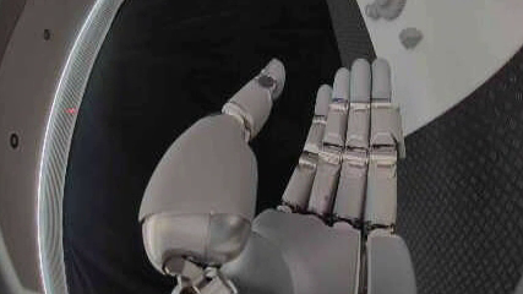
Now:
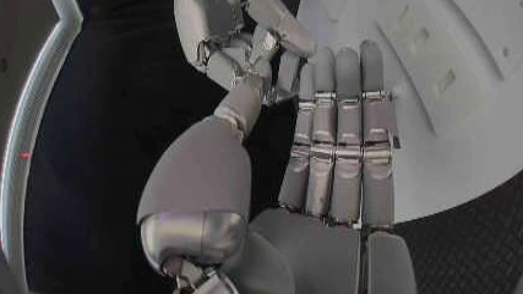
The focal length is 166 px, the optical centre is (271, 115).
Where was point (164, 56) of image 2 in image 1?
[206, 11]
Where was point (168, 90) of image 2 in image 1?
[211, 39]
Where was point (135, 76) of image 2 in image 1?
[178, 30]
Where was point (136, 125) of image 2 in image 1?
[179, 71]
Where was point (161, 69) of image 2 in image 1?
[203, 21]
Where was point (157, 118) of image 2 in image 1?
[200, 63]
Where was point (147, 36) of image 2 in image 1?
out of view
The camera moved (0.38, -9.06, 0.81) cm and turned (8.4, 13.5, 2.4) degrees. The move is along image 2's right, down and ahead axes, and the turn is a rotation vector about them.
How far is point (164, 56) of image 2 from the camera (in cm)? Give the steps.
In image 1: (206, 11)
Lens distortion: too large to triangulate
Depth by eye ≈ 86.4 cm
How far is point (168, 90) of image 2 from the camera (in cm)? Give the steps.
In image 1: (211, 39)
Lens distortion: too large to triangulate
Depth by eye ≈ 76.5 cm
